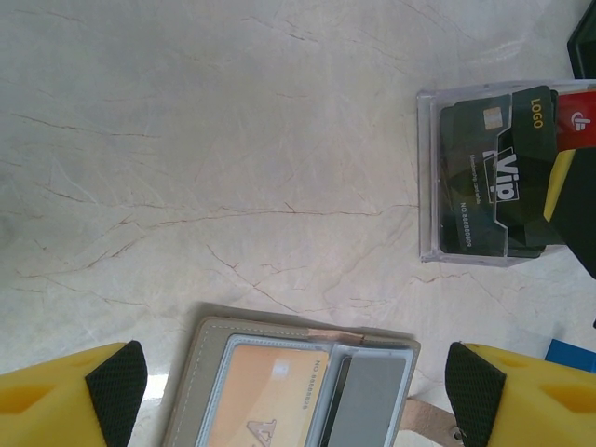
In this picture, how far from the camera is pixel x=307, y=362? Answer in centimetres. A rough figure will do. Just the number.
18
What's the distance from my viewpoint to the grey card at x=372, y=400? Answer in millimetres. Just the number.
209
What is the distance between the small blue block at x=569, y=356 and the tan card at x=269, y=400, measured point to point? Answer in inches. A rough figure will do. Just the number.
14
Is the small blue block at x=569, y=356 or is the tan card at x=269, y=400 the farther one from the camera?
small blue block
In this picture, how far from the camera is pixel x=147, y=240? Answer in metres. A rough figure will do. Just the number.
0.14
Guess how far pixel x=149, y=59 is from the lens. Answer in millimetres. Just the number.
132
